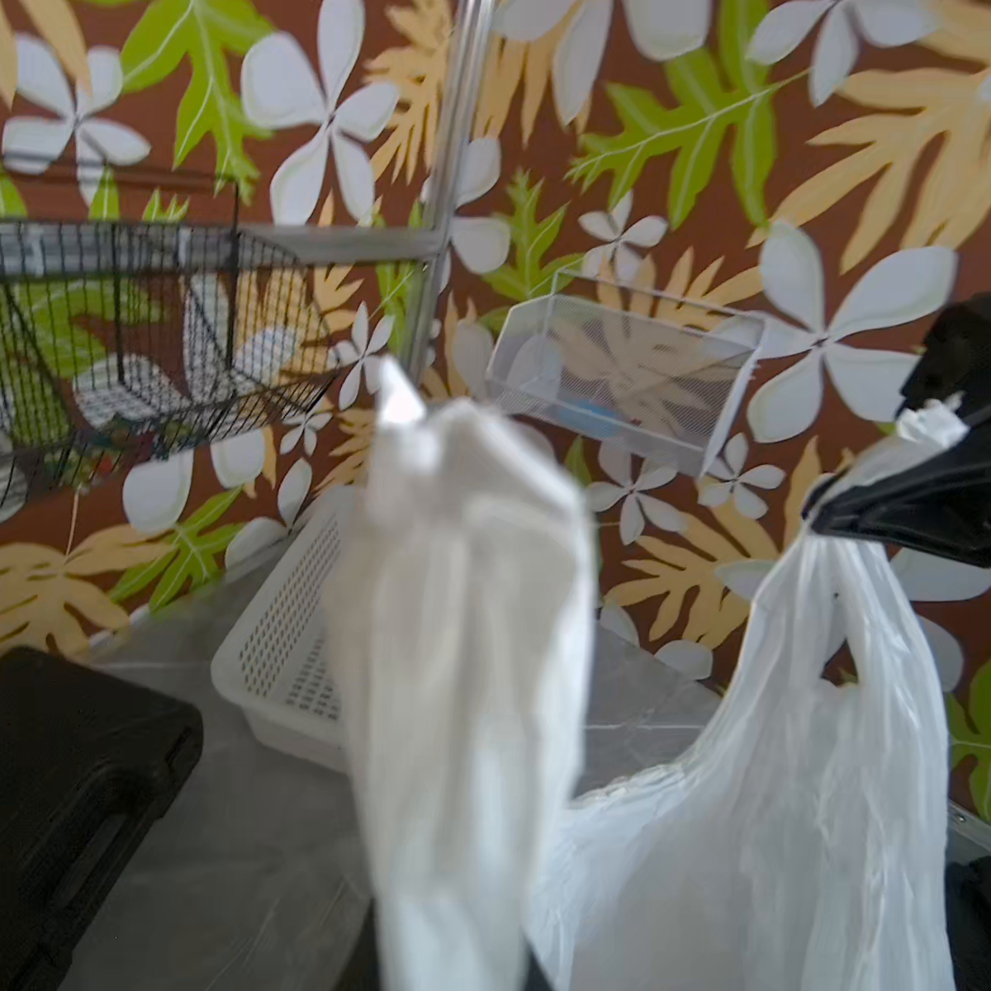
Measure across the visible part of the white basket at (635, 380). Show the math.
Actual size ≈ 19.7 cm
Edges: (596, 439), (647, 289)
Size in the image = √((647 − 596)² + (439 − 289)²) = 158 px
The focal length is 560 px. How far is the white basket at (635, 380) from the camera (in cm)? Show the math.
Depth = focal length × actual size / size in the image = 560 × 19.7 / 158 = 69.8 cm
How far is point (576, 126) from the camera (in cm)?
66.6
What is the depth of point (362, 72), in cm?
59.0
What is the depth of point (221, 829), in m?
0.472
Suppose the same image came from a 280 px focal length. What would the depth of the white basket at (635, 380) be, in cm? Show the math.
Depth = focal length × actual size / size in the image = 280 × 19.7 / 158 = 34.9 cm
